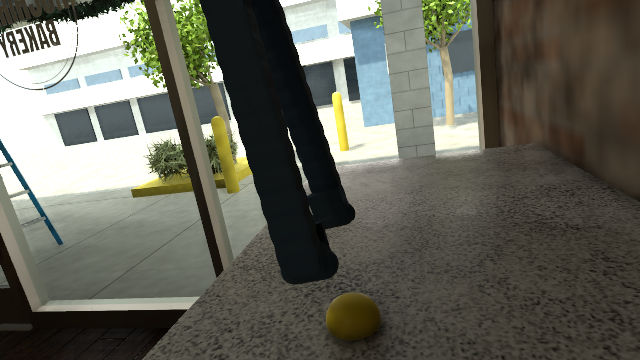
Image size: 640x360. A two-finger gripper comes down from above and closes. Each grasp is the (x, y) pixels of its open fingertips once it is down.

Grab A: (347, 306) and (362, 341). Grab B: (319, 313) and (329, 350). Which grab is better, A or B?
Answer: A

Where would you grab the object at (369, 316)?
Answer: [[324, 340], [379, 304]]

